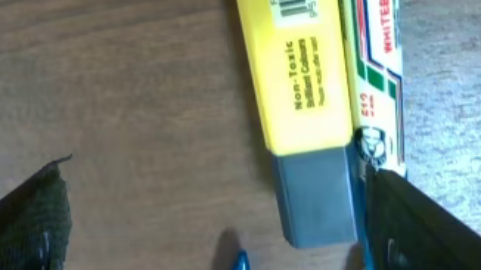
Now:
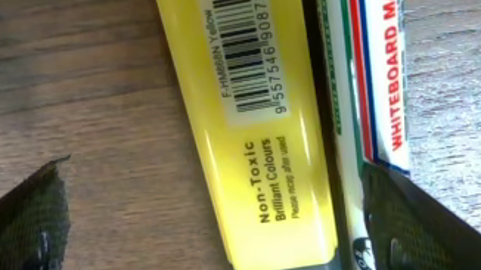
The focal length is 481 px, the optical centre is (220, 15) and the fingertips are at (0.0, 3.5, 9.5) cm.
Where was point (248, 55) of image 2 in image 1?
out of view
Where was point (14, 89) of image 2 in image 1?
[102, 10]
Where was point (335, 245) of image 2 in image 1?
[351, 130]
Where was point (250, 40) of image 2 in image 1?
out of view
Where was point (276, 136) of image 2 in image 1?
[309, 36]
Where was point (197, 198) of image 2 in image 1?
[239, 104]
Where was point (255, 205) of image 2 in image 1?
[292, 94]
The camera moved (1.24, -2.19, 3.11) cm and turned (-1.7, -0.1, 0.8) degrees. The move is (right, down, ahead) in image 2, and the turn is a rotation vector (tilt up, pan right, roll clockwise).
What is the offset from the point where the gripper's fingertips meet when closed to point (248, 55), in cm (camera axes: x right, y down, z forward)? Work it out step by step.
Same point in image 1: out of view, so can't triangulate
Depth by eye: about 8.6 cm
Right of the camera = (x - centre x) * depth / focal length = (248 - 220) * 8.6 / 481 = 0.5 cm
Down from the camera = (y - centre y) * depth / focal length = (55 - 15) * 8.6 / 481 = 0.7 cm
From the fingertips = (right, down, depth) - fingertips = (0.5, 0.7, 8.6) - (0.0, 3.5, 9.5) = (0.5, -2.8, -0.9) cm
Between the fingers? no
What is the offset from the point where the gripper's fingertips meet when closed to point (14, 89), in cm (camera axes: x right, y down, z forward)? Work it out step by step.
Same point in image 1: (102, 10)
Lens distortion: small
Without the rotation = (102, 10) rotated by (1.7, 0.1, -0.8) degrees = (103, -3)
Parallax in y = -3 - 89 = -92 px
Pixels from centre = -3 - 15 = -18 px
Depth = (focal length * move down - pixels from centre * move ahead) / parallax = (481 * (-2.19) - (-18) * 3.11) / (-92) = (-1053.39 - (-55.98)) / (-92) = -997.41 / (-92) = 10.8 cm
Right of the camera = (x - centre x) * depth / focal length = (14 - 220) * 10.8 / 481 = -4.6 cm
Down from the camera = (y - centre y) * depth / focal length = (89 - 15) * 10.8 / 481 = 1.7 cm
From the fingertips = (right, down, depth) - fingertips = (-4.6, 1.7, 10.8) - (0.0, 3.5, 9.5) = (-4.6, -1.8, 1.3) cm
Between the fingers? no
